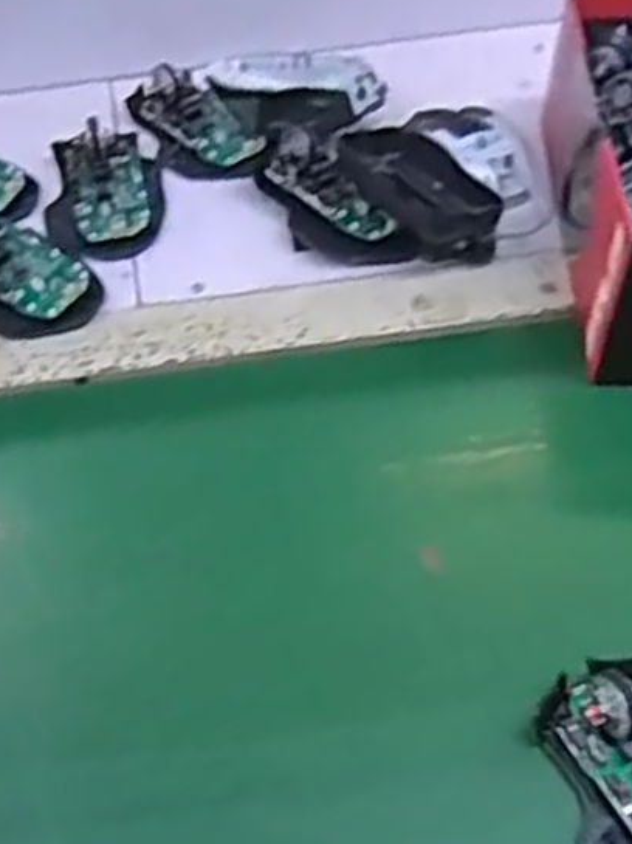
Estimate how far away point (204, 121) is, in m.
0.678
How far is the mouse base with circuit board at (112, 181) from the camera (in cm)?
65.3
